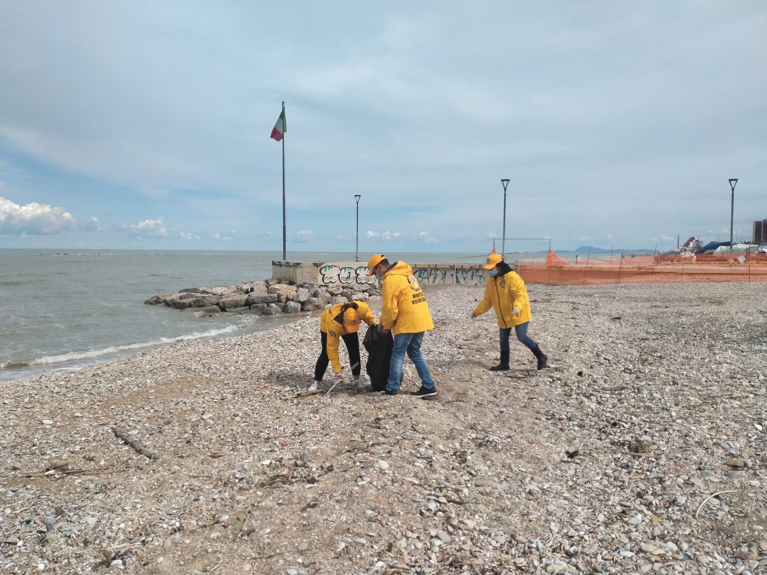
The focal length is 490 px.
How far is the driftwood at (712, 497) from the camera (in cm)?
410.7
